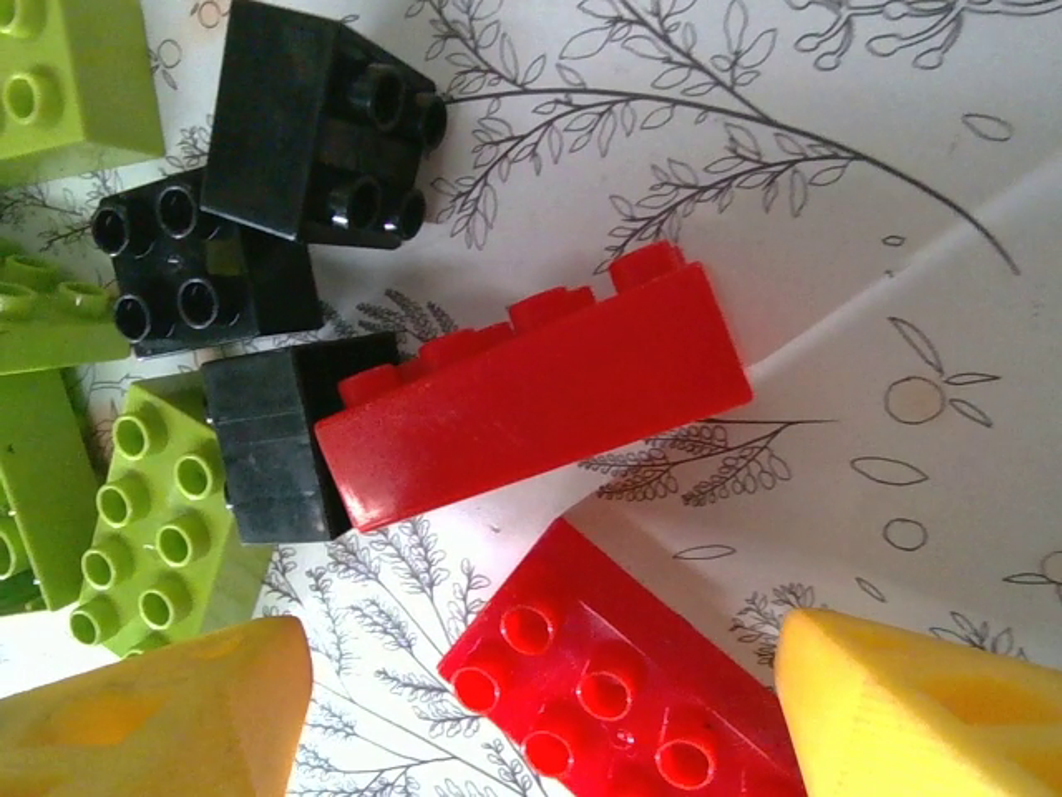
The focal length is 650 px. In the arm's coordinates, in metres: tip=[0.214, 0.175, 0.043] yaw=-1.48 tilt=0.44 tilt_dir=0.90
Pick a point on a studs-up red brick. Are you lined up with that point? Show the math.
Studs-up red brick: at (616, 691)
Where the gripper would land: (570, 602)
Offset right in the picture ≈ 0.008 m
Offset up in the picture ≈ -0.014 m
Picture right, in the arm's axes = (cos(yaw), sin(yaw)) = (cos(-1.48), sin(-1.48)) = (0.091, -0.996)
Picture up, in the arm's axes = (-sin(yaw), cos(yaw)) = (0.996, 0.091)
Move = offset right * picture right + offset up * picture up = 0.008 * (0.091, -0.996) + (-0.014) * (0.996, 0.091) = (-0.013, -0.009) m
Target = tip + move = (0.214, 0.175) + (-0.013, -0.009) = (0.201, 0.166) m
Distance to move = sqrt((-0.013)^2 + (-0.009)^2) = 0.016 m
Lined up (within 0.02 m)? 0.016 < 0.02, so yes
